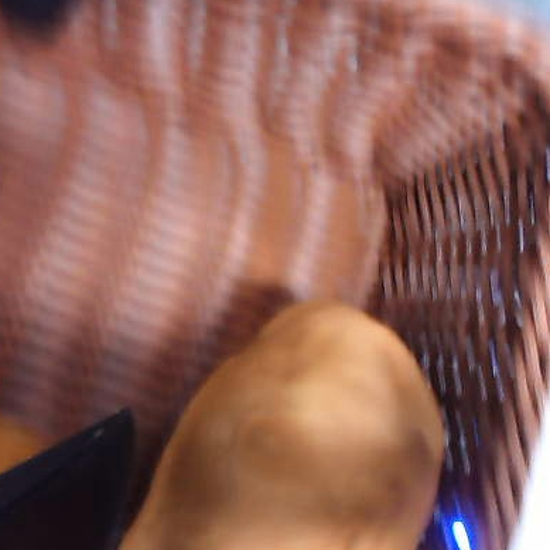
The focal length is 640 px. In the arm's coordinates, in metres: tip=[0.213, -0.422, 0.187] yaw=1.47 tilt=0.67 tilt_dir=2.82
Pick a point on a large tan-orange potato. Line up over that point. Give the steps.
Large tan-orange potato: pixel (293, 484)
Where the gripper would land: (340, 435)
Gap right in the image ≈ -0.011 m
Gap up in the image ≈ -0.011 m
Image right, in the arm's axes = (cos(yaw), sin(yaw)) = (cos(1.47), sin(1.47)) = (0.101, 0.995)
Image up, in the arm's axes = (-sin(yaw), cos(yaw)) = (-0.995, 0.101)
Move = gap right * image right + gap up * image up = -0.011 * (0.101, 0.995) + (-0.011) * (-0.995, 0.101) = (0.010, -0.012) m
Goal = tip + move = (0.213, -0.422) + (0.010, -0.012) = (0.223, -0.434) m
Length of the move = sqrt(0.010^2 + (-0.012)^2) = 0.016 m
Lined up to begin with (within 0.02 m)? 0.016 < 0.02, so yes
